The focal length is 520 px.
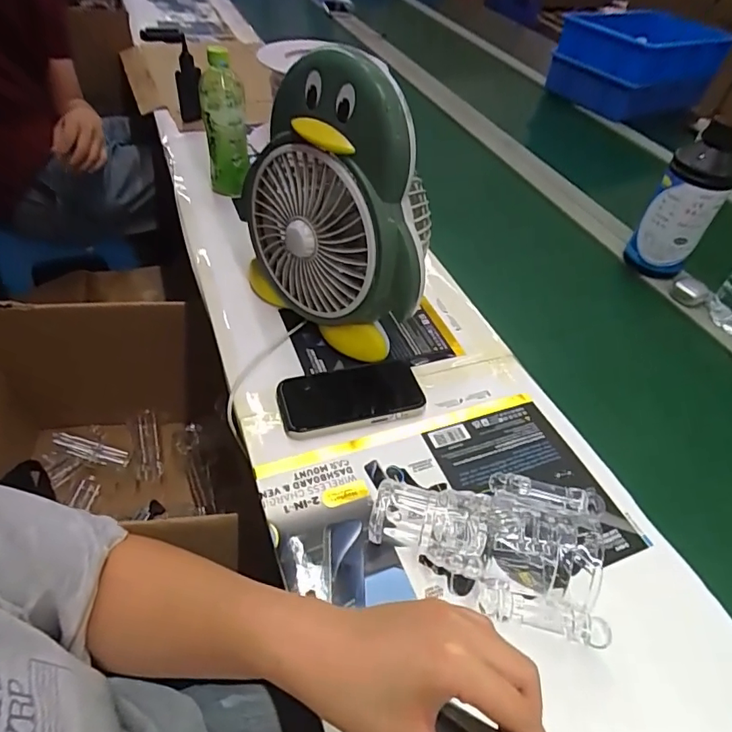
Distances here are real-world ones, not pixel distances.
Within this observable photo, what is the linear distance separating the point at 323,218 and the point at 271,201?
0.284ft

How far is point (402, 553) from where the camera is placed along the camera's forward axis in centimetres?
44.0

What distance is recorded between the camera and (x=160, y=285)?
1272 millimetres

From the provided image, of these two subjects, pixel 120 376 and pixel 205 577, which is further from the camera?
pixel 120 376

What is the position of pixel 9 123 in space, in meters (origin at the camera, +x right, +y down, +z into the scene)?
(-0.719, -0.489, 1.041)

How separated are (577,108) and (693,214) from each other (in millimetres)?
774

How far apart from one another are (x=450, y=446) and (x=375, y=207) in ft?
0.827

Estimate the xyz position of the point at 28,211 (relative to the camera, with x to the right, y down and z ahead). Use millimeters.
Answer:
(-744, -339, 1137)

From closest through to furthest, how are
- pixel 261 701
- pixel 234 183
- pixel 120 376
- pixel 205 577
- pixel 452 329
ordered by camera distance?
pixel 205 577
pixel 261 701
pixel 452 329
pixel 234 183
pixel 120 376

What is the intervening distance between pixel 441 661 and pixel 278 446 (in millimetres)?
306

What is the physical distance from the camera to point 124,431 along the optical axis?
39.90 inches

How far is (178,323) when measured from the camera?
887 millimetres

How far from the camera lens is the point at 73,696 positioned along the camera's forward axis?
0.281 m

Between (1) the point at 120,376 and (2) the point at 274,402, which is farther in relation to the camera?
(1) the point at 120,376

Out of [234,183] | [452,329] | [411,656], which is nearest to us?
[411,656]

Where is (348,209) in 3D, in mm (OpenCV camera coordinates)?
(-17, -154, 508)

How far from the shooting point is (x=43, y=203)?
3.725 ft

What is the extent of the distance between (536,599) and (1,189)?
1276 millimetres

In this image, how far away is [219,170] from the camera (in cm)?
85.1

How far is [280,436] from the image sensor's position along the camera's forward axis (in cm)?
52.4

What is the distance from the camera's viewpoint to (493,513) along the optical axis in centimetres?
41.1

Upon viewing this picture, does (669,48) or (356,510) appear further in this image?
(669,48)

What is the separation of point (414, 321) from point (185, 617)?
445mm
